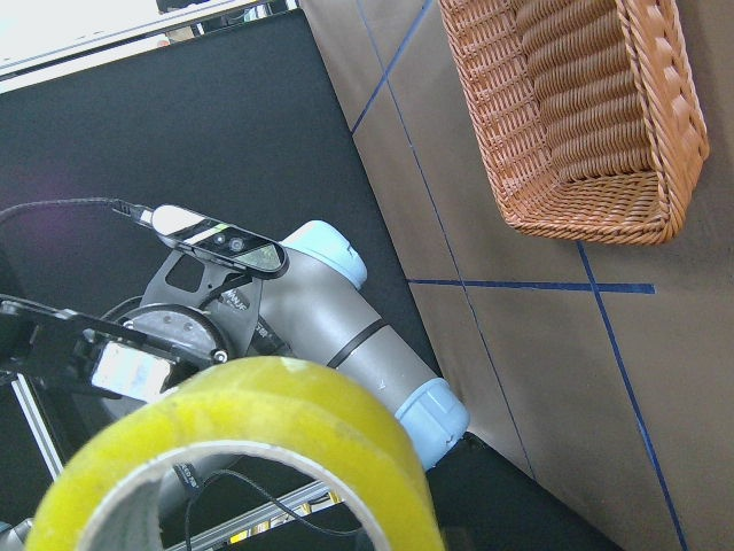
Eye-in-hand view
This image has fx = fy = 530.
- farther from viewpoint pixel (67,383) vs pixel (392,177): Pixel (392,177).
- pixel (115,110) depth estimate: 50 in.
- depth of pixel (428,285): 47 in.
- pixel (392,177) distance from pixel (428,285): 10 in.
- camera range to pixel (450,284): 41 in.
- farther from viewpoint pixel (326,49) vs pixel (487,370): Pixel (326,49).
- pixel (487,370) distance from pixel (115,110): 41 in.
